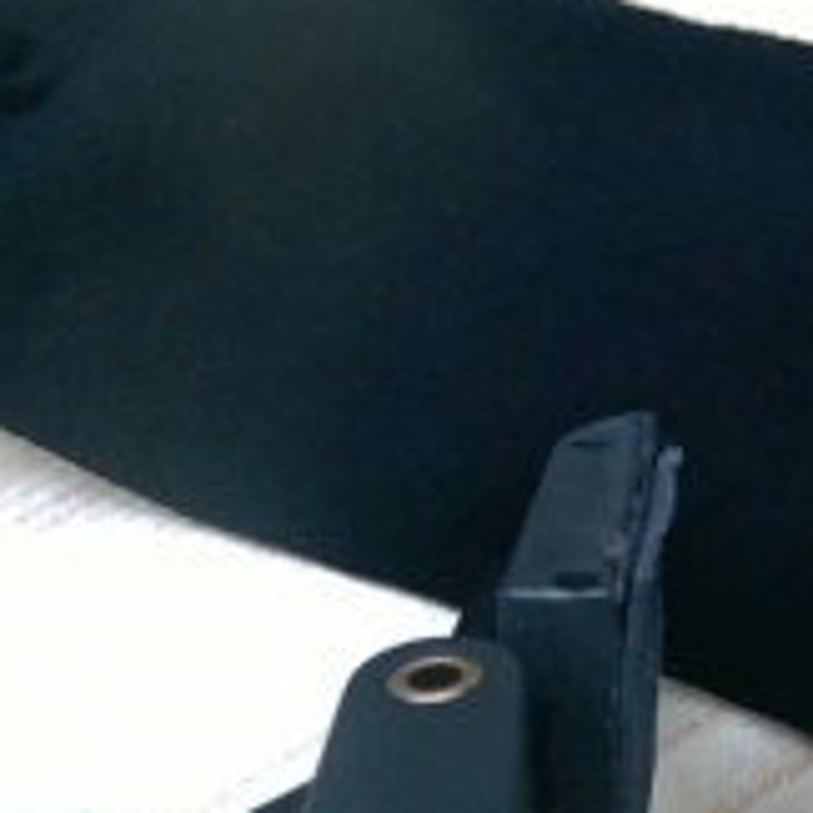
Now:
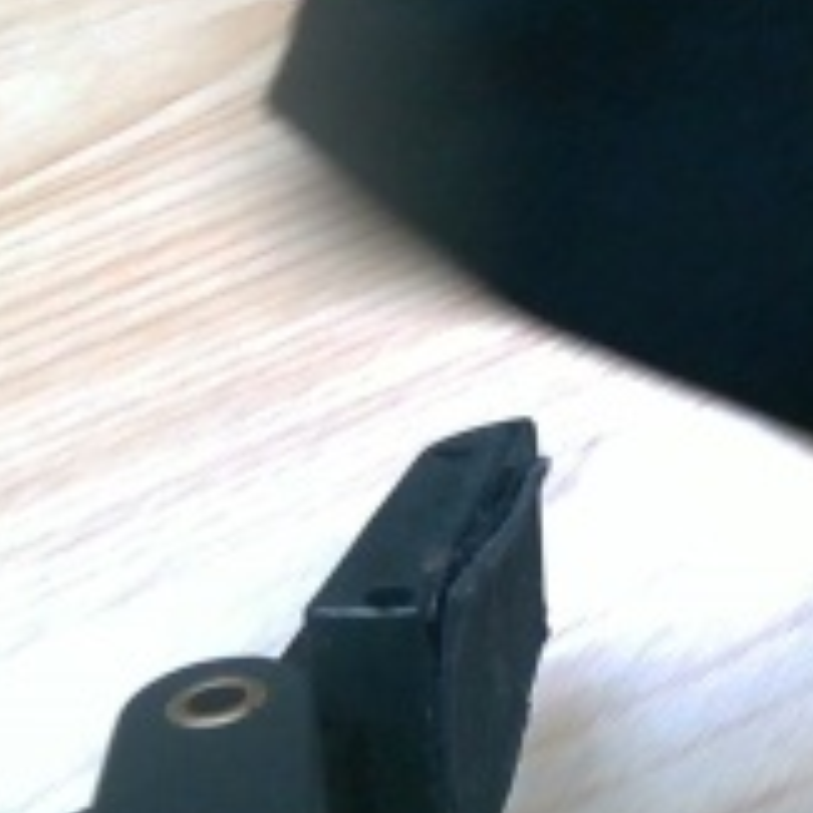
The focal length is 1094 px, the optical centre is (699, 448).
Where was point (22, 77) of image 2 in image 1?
out of view
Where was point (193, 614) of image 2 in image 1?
out of view
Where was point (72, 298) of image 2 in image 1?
out of view
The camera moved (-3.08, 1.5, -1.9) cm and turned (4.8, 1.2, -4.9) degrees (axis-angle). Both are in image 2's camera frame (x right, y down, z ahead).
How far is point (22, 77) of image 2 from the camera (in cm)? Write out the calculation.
In image 1: out of view, so can't triangulate
Estimated depth ≈ 15.7 cm
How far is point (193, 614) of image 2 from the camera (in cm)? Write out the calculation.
In image 1: out of view, so can't triangulate
Estimated depth ≈ 12.0 cm
